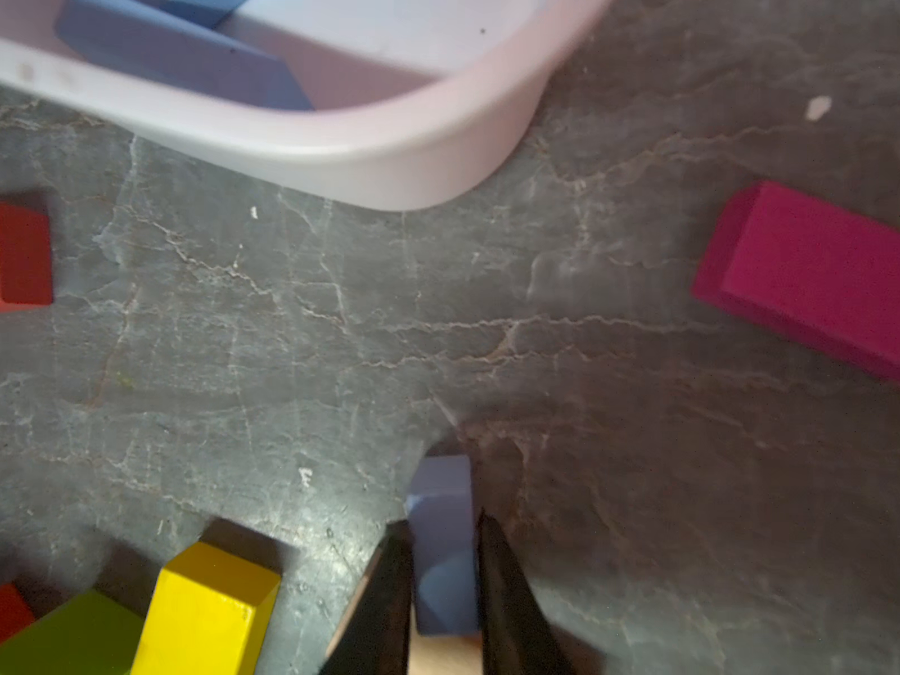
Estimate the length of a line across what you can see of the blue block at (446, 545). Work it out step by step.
Physical size ≈ 1.4 cm
Opposite edges: (413, 548), (474, 544)
Size in pixels = sqrt((474 - 413)^2 + (548 - 544)^2) = 61 px
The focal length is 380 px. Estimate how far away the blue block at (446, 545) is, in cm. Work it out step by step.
Distance = focal length * physical size / size in pixels = 380 * 1.4 / 61 = 8.7 cm
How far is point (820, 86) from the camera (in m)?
0.11
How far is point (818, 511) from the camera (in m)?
0.11
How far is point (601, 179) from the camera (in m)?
0.11
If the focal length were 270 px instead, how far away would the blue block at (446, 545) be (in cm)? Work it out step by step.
Distance = focal length * physical size / size in pixels = 270 * 1.4 / 61 = 6.2 cm
